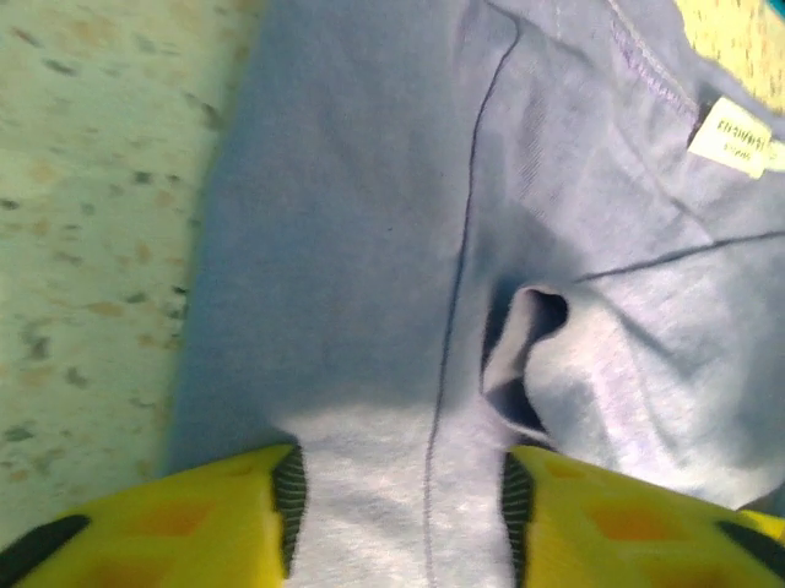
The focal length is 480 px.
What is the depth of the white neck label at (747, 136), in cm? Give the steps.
True span ≈ 1.8 cm
Endpoints: (731, 168), (757, 118)
Span in pixels = sqrt((757 - 731)^2 + (168 - 118)^2) = 56 px
Distance = focal length * true span / span in pixels = 480 * 1.8 / 56 = 15.4 cm
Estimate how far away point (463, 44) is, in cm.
10.2
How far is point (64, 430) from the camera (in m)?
0.07
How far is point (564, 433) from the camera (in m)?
0.12
